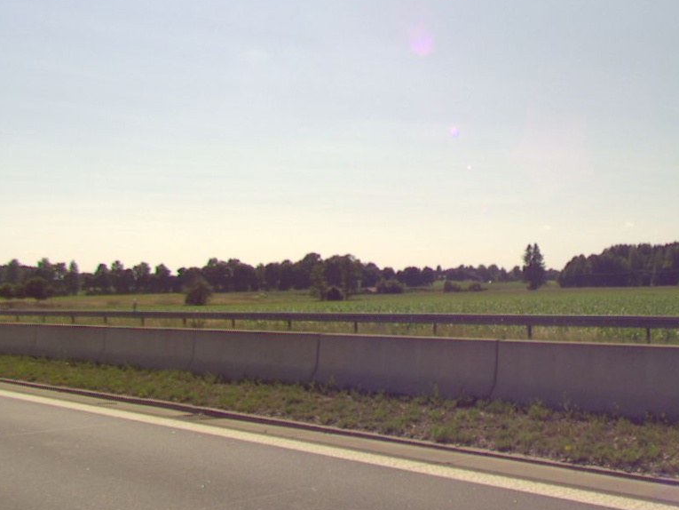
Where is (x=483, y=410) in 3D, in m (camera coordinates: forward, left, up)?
(9.98, -1.65, -1.72)

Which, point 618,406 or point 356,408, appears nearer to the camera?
point 618,406

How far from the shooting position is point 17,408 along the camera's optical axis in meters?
13.8

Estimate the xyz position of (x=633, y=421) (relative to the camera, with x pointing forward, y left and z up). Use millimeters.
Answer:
(8365, -2891, -1595)

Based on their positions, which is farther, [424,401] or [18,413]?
[18,413]

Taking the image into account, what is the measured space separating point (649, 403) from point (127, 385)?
963cm

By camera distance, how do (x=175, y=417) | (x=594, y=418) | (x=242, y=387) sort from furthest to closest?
(x=242, y=387) > (x=175, y=417) > (x=594, y=418)

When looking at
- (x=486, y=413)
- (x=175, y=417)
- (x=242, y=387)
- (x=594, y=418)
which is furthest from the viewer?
(x=242, y=387)

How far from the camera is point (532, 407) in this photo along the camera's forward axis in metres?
9.50

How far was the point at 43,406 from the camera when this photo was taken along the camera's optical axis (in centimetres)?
1381

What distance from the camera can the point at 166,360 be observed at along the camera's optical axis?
649 inches

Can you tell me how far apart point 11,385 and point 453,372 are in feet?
34.4

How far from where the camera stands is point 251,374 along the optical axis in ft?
46.4

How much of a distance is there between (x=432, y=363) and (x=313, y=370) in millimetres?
2452

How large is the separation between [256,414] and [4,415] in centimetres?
340

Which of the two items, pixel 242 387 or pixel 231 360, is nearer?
pixel 242 387

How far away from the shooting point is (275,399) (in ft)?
40.7

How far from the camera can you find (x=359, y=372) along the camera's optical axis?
1225 cm

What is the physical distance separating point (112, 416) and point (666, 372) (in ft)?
24.4

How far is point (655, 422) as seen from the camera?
8.17 metres

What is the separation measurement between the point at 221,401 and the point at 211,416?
2.06 ft

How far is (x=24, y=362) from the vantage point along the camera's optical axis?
20693 mm

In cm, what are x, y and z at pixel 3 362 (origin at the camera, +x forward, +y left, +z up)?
(2160, 734, -236)
